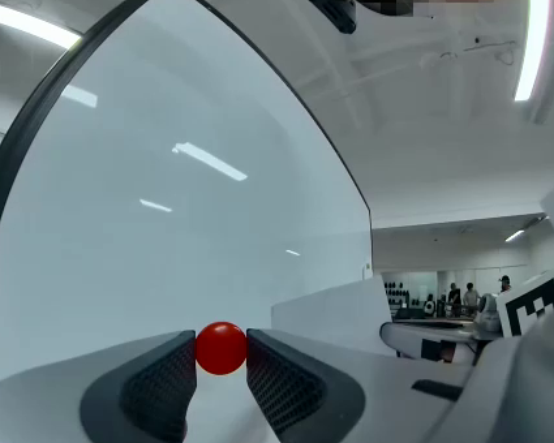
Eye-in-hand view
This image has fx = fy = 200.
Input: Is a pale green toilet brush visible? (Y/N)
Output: N.
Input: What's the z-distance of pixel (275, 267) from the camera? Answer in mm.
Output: 262 millimeters.
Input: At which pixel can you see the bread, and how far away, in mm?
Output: No bread in view, so I can't say.
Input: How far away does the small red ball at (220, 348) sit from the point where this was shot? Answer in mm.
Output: 90 millimeters.
